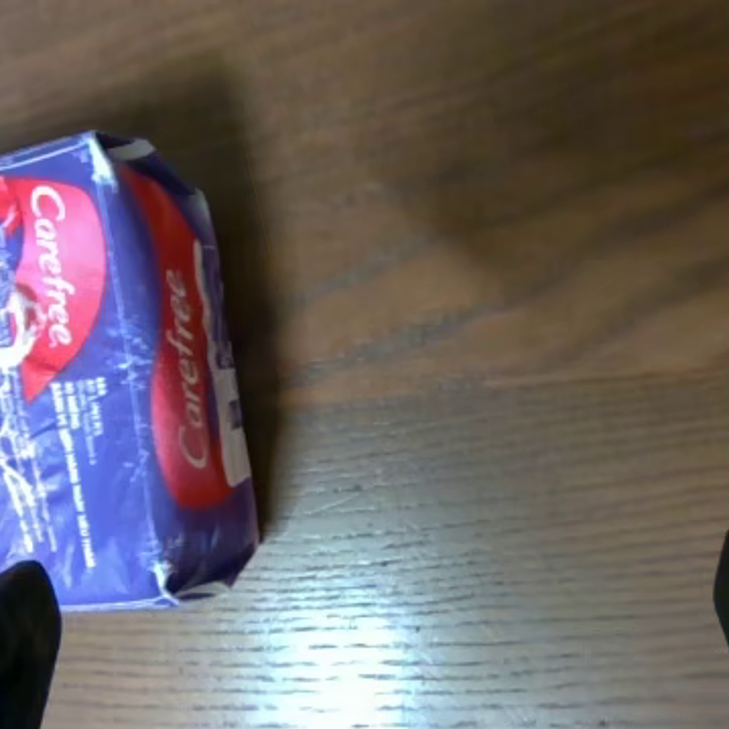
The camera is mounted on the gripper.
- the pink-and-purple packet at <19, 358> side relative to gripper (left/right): left
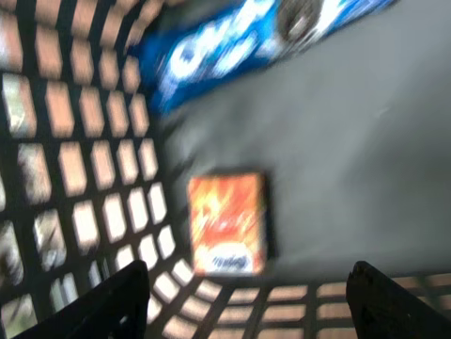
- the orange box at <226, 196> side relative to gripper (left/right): left
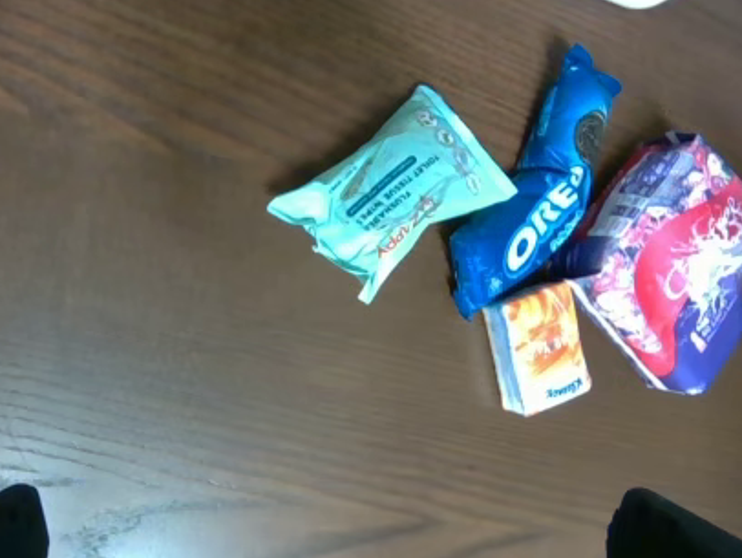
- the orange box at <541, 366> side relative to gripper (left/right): right
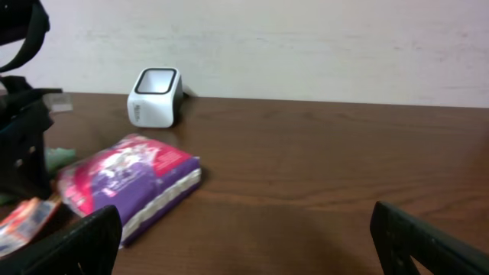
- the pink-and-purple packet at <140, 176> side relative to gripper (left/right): left
